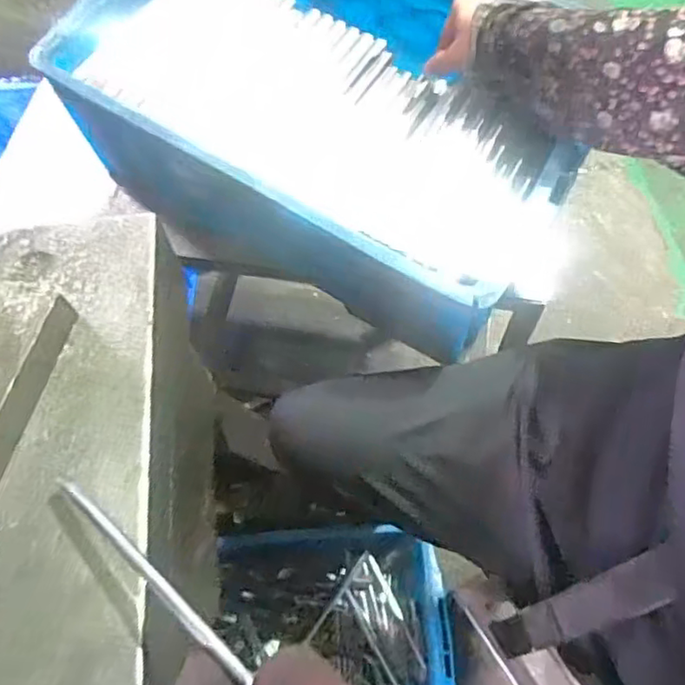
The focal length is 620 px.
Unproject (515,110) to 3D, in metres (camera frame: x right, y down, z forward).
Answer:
(0.138, -0.184, 0.470)

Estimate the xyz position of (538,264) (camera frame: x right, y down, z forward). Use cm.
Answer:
(19.3, -7.7, 58.9)

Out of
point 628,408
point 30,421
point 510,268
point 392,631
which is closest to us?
point 30,421

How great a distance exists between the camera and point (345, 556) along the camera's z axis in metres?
1.02

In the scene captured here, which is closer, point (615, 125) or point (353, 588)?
point (615, 125)

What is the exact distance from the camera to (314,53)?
58.1cm

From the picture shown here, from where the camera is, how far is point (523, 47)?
1.424 ft

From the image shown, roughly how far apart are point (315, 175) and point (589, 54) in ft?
0.98

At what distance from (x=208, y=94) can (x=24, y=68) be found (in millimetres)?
1070

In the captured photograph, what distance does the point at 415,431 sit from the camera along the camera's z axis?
0.49 metres

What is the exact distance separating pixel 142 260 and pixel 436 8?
40.7cm

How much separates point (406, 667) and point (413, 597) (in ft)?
0.31

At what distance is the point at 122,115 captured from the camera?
19.74 inches

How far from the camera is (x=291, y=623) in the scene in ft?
3.21

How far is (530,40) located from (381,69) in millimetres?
167

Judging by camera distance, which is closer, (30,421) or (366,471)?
(30,421)

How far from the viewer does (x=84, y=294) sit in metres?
0.41

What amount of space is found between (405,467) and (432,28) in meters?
0.45

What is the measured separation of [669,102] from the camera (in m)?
0.38

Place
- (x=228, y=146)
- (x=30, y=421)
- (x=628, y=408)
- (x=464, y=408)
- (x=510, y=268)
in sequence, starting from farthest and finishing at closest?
(x=228, y=146) → (x=510, y=268) → (x=464, y=408) → (x=628, y=408) → (x=30, y=421)

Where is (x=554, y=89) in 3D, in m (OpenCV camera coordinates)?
(0.159, -0.190, 0.440)

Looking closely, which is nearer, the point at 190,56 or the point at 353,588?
the point at 190,56

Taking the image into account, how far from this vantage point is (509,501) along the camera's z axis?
0.44 meters
